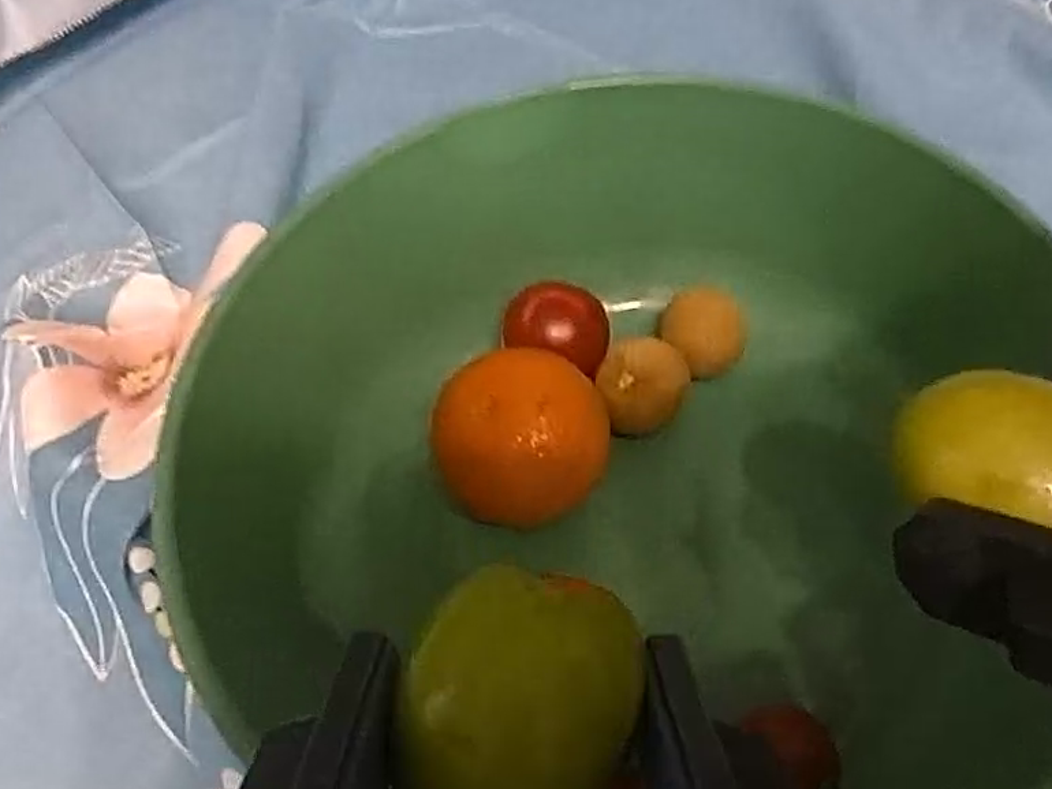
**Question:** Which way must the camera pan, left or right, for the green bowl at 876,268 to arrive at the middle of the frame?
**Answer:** Right

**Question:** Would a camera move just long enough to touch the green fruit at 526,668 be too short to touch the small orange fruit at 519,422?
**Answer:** Yes

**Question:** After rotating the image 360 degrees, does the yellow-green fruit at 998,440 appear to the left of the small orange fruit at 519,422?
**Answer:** No

